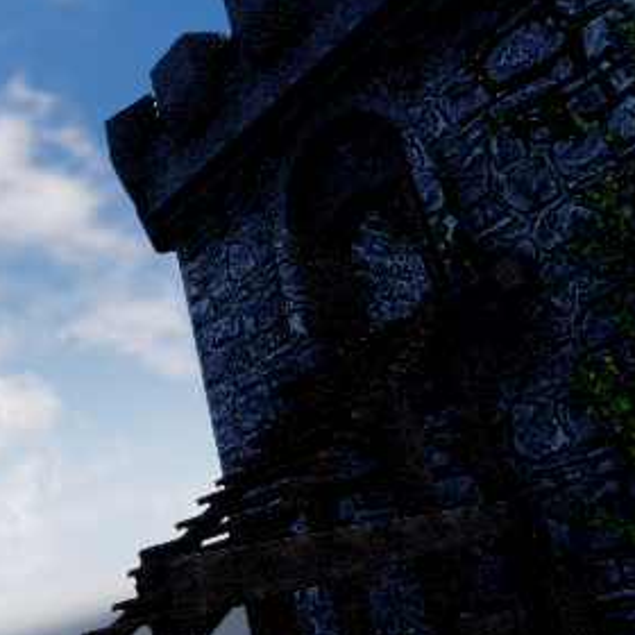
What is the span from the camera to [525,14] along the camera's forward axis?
1037 centimetres

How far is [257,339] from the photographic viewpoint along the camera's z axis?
1381 centimetres

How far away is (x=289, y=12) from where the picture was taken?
12.6m

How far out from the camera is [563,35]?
996 centimetres

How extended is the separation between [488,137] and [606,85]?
1.72m

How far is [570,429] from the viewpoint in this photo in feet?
31.4

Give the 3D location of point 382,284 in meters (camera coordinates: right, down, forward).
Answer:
(1.53, -0.85, 17.82)

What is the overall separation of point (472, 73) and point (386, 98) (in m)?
1.57

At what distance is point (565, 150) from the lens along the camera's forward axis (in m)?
9.83

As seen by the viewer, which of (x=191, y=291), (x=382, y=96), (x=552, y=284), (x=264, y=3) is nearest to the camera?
(x=552, y=284)

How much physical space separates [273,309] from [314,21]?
17.0ft

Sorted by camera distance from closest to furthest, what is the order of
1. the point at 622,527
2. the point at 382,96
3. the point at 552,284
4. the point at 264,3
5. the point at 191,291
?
the point at 622,527
the point at 552,284
the point at 382,96
the point at 264,3
the point at 191,291

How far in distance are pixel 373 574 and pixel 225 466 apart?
154 inches

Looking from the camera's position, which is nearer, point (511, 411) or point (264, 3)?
point (511, 411)

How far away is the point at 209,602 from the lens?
4666 millimetres

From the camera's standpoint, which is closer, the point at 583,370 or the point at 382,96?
the point at 583,370

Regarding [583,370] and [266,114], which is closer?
[583,370]

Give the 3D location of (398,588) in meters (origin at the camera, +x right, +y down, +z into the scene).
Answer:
(1.19, 4.10, 11.23)

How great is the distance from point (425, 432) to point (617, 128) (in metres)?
4.97

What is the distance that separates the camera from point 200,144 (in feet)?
48.2

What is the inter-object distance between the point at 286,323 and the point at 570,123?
5897mm

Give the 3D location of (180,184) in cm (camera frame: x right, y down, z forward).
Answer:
(-293, -283, 1510)

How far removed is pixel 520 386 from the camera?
10.1 metres
